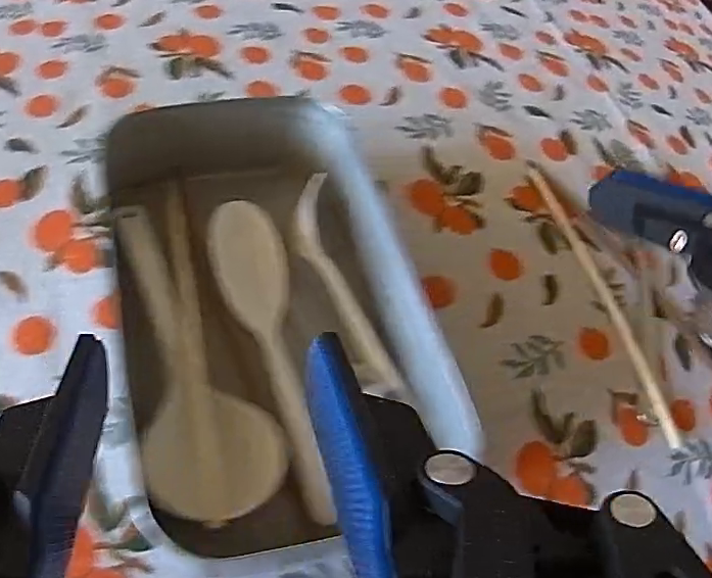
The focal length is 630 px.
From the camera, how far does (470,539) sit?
78 mm

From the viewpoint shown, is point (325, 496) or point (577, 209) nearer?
point (325, 496)

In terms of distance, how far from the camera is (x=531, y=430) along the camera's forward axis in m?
0.294

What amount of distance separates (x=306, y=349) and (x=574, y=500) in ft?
0.491

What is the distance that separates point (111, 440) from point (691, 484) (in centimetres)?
29.0

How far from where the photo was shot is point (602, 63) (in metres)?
0.489

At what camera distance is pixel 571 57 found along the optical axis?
48.4 cm

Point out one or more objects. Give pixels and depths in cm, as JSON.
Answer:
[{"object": "curved white utensil", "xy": [325, 267], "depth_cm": 30.3}, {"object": "grey rectangular tray", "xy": [401, 261], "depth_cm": 26.7}, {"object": "pale chopstick", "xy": [177, 236], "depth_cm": 30.3}]

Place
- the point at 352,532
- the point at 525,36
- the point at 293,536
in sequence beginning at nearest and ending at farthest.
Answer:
the point at 352,532 → the point at 293,536 → the point at 525,36

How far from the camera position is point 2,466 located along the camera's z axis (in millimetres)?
80

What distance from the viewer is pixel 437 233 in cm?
34.7

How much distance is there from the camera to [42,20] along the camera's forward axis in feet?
1.267

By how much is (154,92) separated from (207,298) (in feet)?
0.518

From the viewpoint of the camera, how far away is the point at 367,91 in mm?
403

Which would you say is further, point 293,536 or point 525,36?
point 525,36

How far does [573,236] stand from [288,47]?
231mm

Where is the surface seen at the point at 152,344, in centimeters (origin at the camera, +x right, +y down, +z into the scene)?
(-8.5, 2.5, 25.7)

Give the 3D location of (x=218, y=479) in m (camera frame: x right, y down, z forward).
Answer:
(-0.048, 0.071, 0.221)
